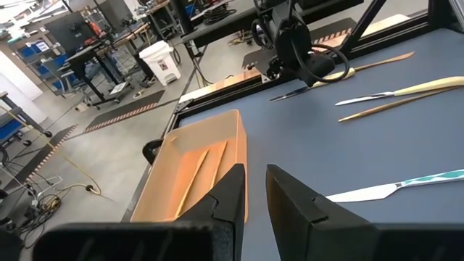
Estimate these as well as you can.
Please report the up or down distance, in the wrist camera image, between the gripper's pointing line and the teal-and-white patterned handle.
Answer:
Looks like 0.100 m down.
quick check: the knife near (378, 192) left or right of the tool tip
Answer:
Should be right.
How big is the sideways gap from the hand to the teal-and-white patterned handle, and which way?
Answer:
Best guess: 0.247 m to the right.
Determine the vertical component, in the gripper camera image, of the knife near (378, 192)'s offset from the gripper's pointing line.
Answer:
0.129 m down.
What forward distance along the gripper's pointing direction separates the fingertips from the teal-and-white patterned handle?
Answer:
Around 0.162 m forward.
